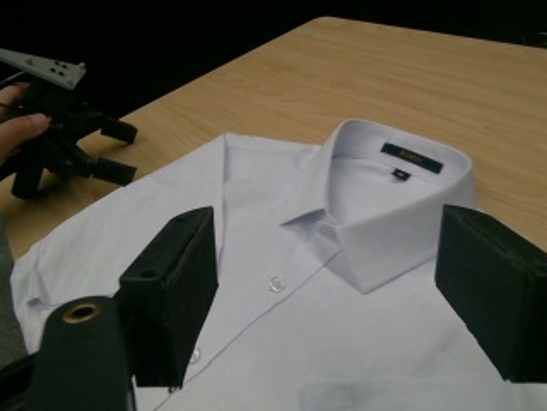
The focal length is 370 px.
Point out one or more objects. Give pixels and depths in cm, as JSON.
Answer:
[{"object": "dark label", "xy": [412, 156], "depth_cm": 32.1}, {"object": "white shirt", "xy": [299, 283], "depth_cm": 27.1}]

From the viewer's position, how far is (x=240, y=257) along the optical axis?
30.4 centimetres

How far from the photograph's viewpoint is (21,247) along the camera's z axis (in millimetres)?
387

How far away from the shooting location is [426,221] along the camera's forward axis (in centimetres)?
25.0

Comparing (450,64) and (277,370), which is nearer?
(277,370)

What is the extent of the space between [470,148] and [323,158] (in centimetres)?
14.2

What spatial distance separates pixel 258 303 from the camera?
0.267m

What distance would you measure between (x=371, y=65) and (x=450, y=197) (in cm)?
31.4

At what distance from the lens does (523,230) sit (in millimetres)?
260

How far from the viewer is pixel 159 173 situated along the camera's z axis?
398mm

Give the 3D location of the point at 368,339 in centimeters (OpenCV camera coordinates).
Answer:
(5.9, 8.4, 22.9)

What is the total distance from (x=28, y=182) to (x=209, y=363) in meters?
0.318

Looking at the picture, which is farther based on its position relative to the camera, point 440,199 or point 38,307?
point 38,307

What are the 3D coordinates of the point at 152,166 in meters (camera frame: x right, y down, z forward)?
(-0.140, -0.045, 0.442)

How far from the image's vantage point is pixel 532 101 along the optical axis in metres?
0.364

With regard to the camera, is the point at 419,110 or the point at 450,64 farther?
the point at 450,64

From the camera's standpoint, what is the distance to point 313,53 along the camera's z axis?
1.894 ft

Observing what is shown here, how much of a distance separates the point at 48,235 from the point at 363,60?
1.451ft
